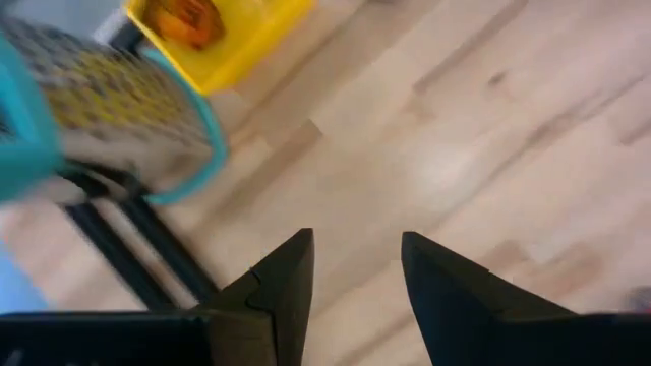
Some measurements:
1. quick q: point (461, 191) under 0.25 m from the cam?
no
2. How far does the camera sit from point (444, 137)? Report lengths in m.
0.325 m, roughly.
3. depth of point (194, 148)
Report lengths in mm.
Approximately 317 mm.
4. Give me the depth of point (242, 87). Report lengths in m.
Depth: 0.346 m.
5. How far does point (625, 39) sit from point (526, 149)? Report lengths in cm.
Straight line: 12.6 cm.
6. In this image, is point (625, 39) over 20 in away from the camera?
no
